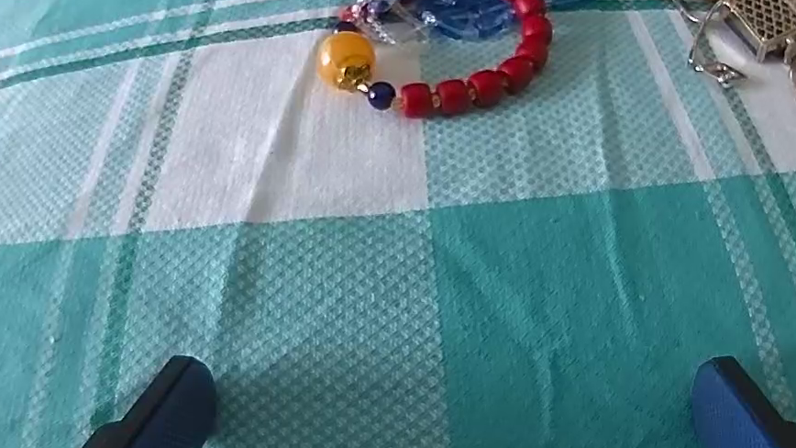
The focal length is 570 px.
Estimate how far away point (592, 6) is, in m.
0.186
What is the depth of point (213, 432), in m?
0.105
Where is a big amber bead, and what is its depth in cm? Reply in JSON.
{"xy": [347, 57], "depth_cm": 15.3}
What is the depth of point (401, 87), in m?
0.161
